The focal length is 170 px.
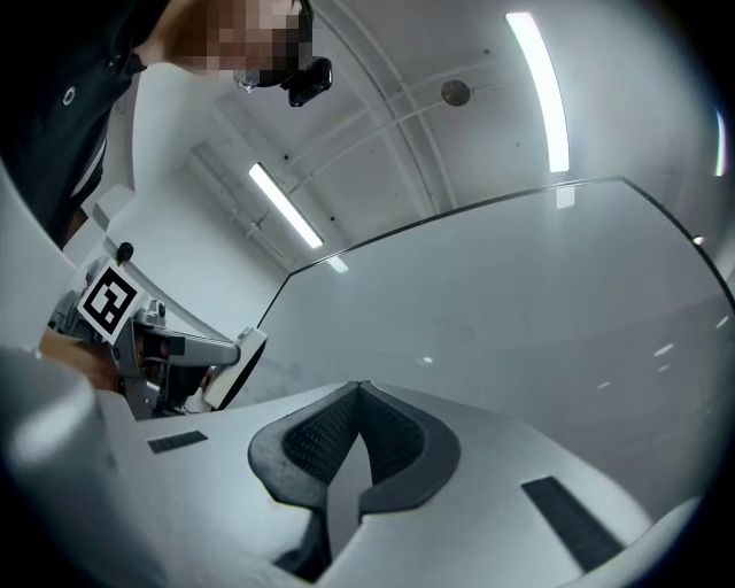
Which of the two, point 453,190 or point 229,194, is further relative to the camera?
point 229,194

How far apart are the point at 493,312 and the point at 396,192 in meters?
2.338

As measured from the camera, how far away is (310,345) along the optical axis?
0.371 metres

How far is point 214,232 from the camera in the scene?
86.36 inches

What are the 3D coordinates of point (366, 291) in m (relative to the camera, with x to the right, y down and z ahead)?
(0.001, -0.006, 0.382)

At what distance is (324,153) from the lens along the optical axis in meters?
1.772

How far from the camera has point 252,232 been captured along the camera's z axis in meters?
2.572

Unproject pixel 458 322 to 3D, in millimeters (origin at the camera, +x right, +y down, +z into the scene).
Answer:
(127, 39, 220)

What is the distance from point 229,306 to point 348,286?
2.850 metres

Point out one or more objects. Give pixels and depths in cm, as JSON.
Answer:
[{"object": "eraser", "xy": [236, 373], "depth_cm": 16.5}]

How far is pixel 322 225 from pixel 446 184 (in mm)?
1879

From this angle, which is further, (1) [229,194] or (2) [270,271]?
(2) [270,271]

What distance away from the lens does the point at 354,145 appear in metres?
1.286

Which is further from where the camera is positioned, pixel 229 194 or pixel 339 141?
pixel 229 194

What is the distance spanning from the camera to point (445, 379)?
184 mm

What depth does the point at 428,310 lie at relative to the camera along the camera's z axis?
0.261 meters

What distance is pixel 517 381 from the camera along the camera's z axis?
13.6cm

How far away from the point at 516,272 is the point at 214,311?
3.171 meters
